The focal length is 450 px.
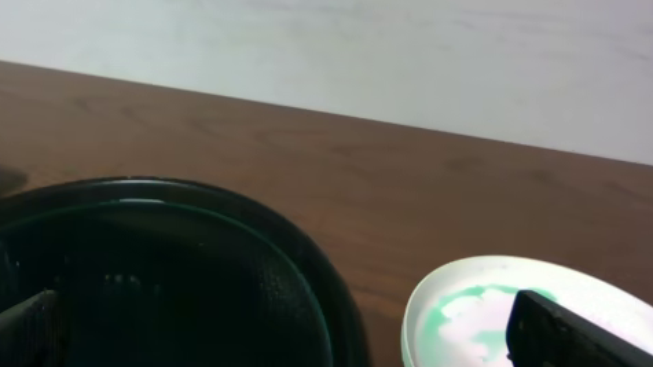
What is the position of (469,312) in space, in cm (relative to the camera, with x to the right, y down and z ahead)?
(9.5, 8.7, 31.5)

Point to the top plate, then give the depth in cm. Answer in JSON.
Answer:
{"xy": [491, 326], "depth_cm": 30.9}

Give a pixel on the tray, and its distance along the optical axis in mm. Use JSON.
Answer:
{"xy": [189, 293], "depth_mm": 317}

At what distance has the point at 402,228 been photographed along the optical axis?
413 mm

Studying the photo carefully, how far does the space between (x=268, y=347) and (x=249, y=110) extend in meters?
0.40

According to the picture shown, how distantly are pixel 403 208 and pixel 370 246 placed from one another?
7.1cm

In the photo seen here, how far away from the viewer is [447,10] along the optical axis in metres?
0.53

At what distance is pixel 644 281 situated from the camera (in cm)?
37.8

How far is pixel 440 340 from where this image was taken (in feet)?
0.97

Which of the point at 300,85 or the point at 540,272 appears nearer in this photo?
the point at 540,272

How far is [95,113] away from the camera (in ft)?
1.92

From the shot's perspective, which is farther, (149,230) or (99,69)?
(99,69)

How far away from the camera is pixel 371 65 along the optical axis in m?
0.58

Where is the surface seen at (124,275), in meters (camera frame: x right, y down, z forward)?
(-0.153, 0.070, 0.326)

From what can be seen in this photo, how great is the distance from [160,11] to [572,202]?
0.58 m

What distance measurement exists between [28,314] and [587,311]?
34.2 cm

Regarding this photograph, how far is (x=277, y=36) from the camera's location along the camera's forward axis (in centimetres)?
59.4

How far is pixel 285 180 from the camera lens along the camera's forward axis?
1.539 ft

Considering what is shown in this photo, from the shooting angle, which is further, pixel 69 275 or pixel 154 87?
pixel 154 87
